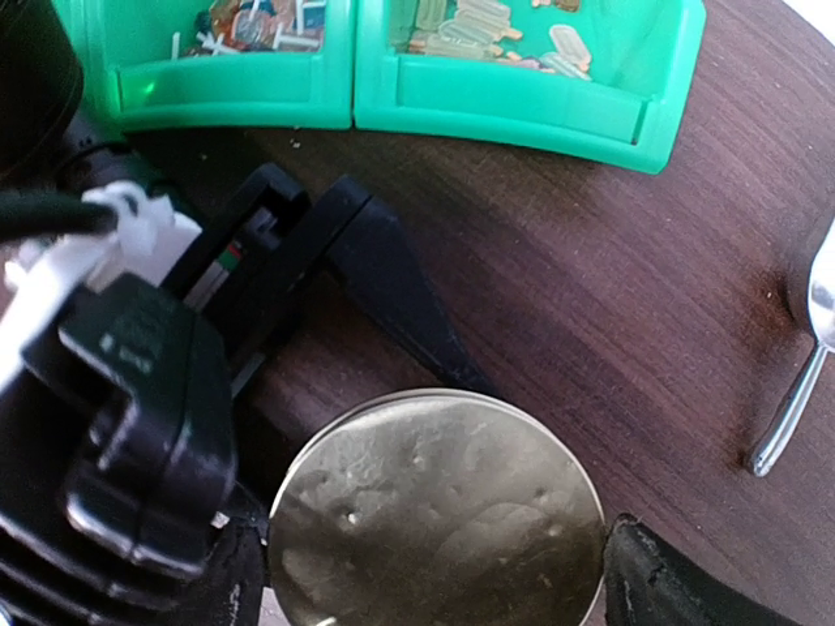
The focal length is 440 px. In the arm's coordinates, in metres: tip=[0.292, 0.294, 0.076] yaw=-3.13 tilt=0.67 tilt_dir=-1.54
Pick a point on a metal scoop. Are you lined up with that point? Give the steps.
Metal scoop: at (806, 294)
Where the gripper would land, going straight down: (431, 547)
Offset right in the picture ≈ 0.163 m
Offset up in the picture ≈ 0.069 m
Picture right, in the arm's axes = (cos(yaw), sin(yaw)) = (cos(-3.13), sin(-3.13)) = (-1.000, -0.012)
Picture up, in the arm's axes = (-sin(yaw), cos(yaw)) = (0.012, -1.000)
Move = offset right × picture right + offset up × picture up = 0.163 × (-1.000, -0.012) + 0.069 × (0.012, -1.000) = (-0.162, -0.071) m
Goal = tip + move = (0.292, 0.294) + (-0.162, -0.071) = (0.130, 0.223) m
Distance to move = √((-0.162)² + (-0.071)²) = 0.177 m
Lined up (within 0.02 m)? 0.177 ≥ 0.02, so no
